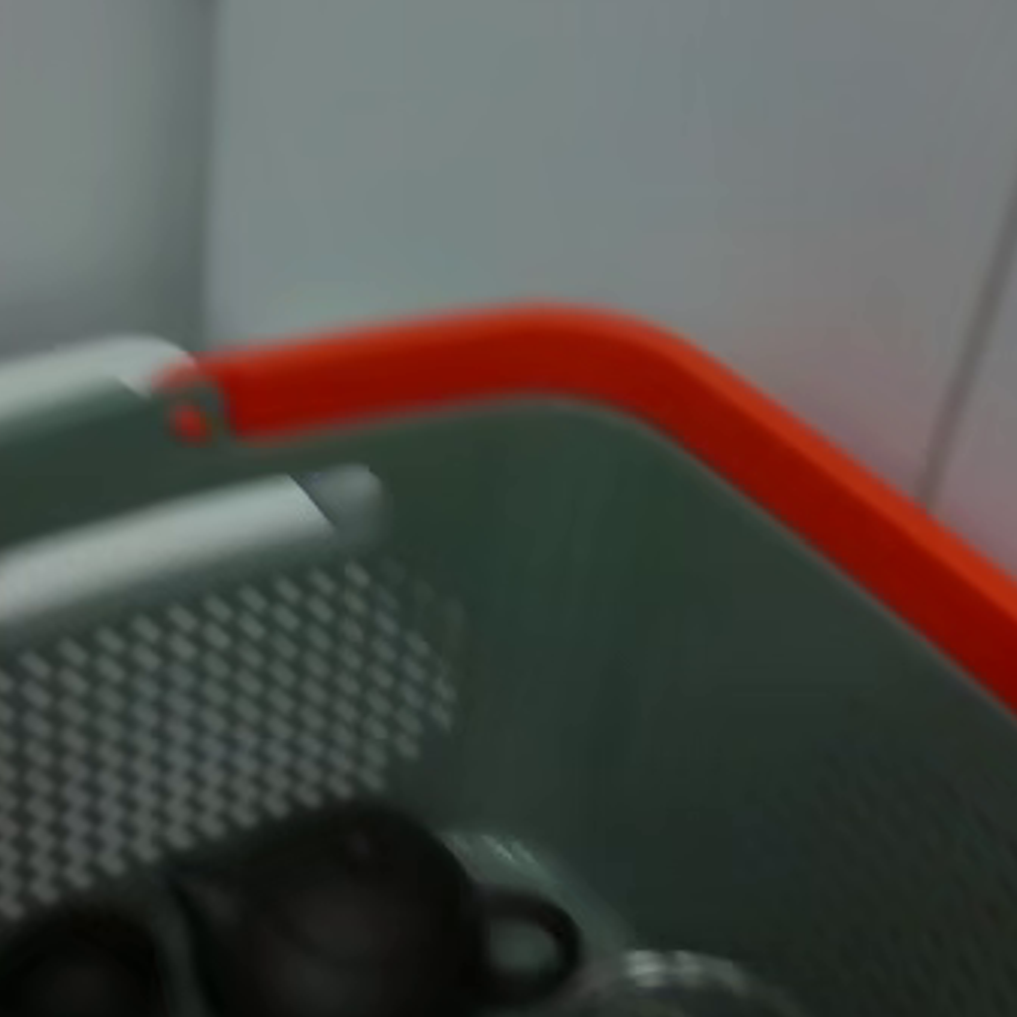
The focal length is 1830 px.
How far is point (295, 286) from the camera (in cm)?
74.0
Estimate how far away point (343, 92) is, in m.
0.67
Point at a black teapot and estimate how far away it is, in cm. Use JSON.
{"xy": [349, 921], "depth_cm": 48.3}
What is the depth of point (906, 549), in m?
0.42
